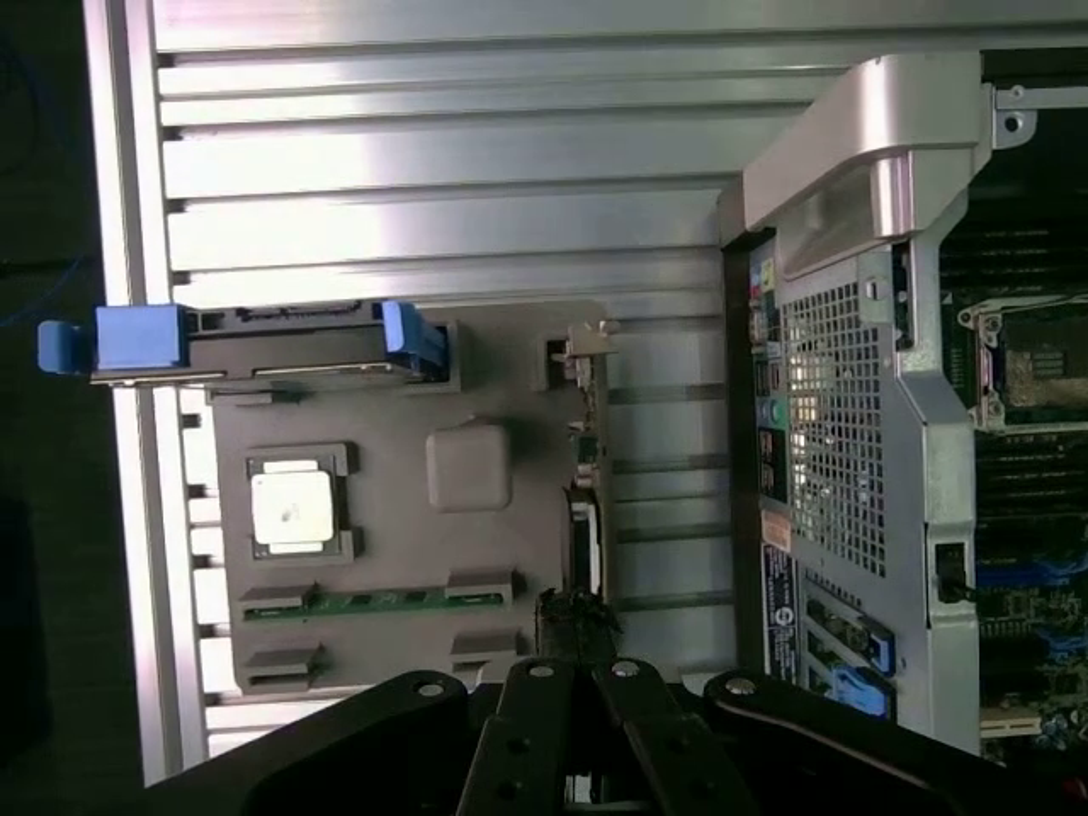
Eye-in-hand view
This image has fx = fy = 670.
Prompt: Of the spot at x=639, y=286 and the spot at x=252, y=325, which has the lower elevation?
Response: the spot at x=639, y=286

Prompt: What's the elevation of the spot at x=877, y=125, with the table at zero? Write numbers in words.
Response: sixteen centimetres

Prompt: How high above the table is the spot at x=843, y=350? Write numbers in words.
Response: eleven centimetres

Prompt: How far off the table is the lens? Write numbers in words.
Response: thirty-eight centimetres

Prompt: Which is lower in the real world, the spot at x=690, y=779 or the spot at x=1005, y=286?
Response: the spot at x=1005, y=286

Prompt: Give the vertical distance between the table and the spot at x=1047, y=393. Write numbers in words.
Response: two centimetres

